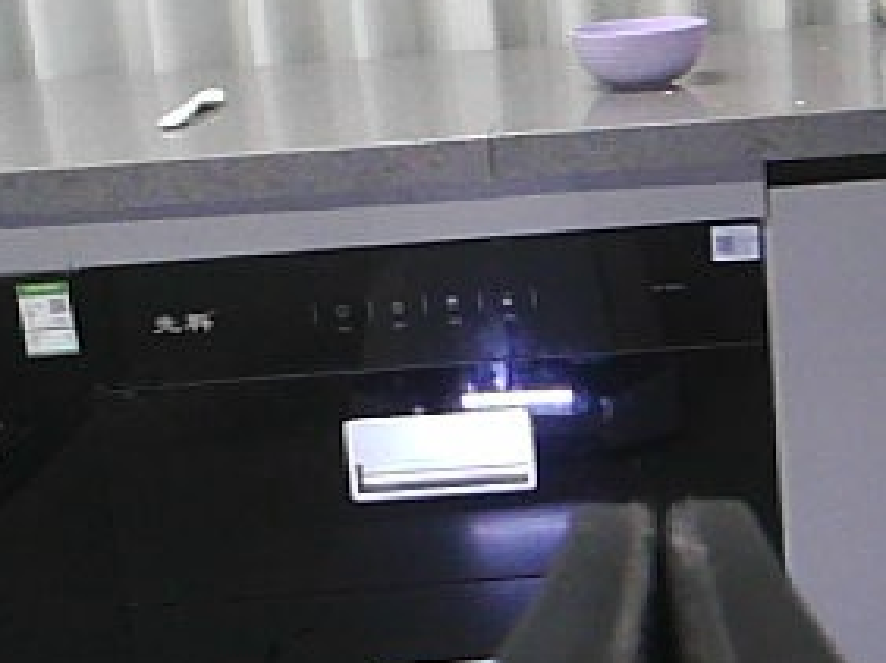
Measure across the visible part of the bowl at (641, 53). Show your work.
Physical span: about 11.5 cm
Opposite edges: (576, 53), (699, 53)
Apparent span = 699 - 576 = 123 px
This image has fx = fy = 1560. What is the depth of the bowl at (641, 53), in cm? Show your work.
Distance = focal length * physical span / apparent span = 1560 * 11.5 / 123 = 145.9 cm
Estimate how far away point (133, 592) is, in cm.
139.5
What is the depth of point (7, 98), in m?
1.739
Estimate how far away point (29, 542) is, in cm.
138.0
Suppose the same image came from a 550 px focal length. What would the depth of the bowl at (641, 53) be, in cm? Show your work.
Distance = focal length * physical span / apparent span = 550 * 11.5 / 123 = 51.4 cm
